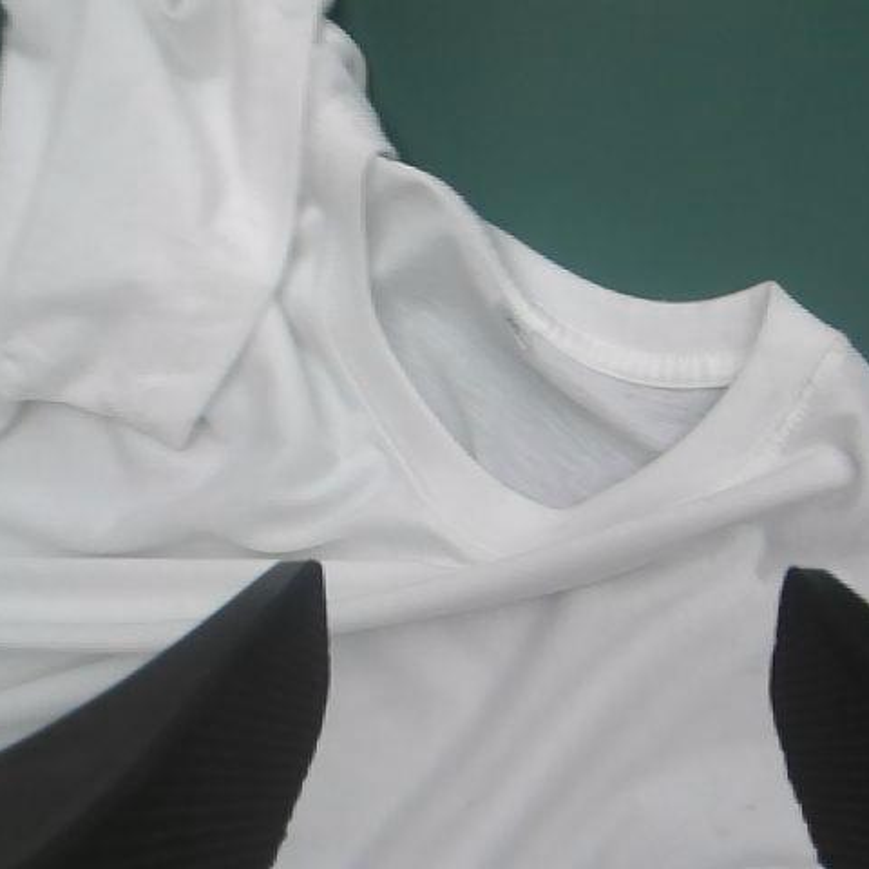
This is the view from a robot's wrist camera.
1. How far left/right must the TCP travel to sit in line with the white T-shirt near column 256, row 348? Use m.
My estimate is 0.098 m left.
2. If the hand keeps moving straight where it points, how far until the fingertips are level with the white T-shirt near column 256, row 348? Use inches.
Around 7.3 in forward.
